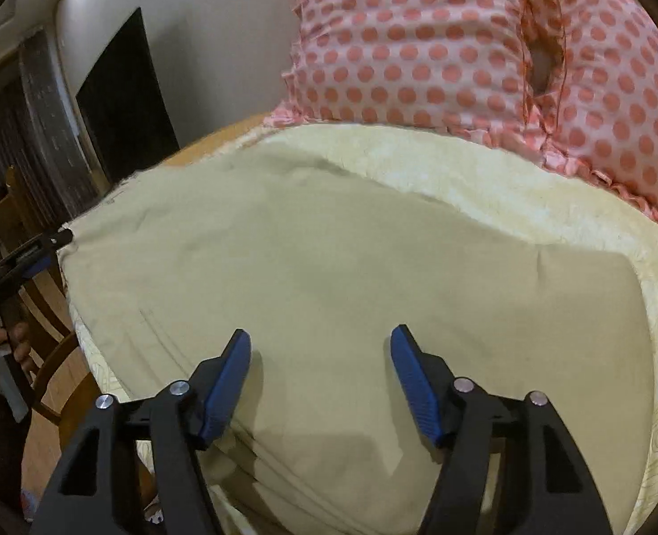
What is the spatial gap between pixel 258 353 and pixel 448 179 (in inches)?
8.46

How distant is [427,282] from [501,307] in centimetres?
4.3

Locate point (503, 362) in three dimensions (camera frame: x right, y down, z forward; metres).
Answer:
(0.080, 0.044, 0.102)

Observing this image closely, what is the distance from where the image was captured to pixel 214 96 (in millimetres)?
718

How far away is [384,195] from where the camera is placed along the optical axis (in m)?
0.193

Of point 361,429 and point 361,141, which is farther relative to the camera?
point 361,141

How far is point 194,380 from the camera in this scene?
7.6 cm

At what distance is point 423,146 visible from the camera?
29.7 centimetres

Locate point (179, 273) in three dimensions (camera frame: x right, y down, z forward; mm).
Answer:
(-104, 4, 171)

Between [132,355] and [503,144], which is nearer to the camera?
[132,355]

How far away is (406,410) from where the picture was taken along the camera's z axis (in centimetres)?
9.8

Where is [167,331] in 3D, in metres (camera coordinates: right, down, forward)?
(-0.095, 0.038, 0.139)

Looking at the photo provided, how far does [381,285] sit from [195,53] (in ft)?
3.192

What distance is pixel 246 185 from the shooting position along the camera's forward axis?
0.778ft

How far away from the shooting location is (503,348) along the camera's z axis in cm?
10.7

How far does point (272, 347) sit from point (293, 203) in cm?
11.5

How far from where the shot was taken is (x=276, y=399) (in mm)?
109

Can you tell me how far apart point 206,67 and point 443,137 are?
31.17 inches

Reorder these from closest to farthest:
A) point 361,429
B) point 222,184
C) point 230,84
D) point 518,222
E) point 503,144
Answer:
point 361,429 → point 518,222 → point 222,184 → point 503,144 → point 230,84

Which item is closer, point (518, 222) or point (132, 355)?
point (132, 355)

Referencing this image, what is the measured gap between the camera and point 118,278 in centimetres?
17.8

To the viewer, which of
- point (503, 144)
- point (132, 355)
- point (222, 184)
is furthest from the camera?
point (503, 144)

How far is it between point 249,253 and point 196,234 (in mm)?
60
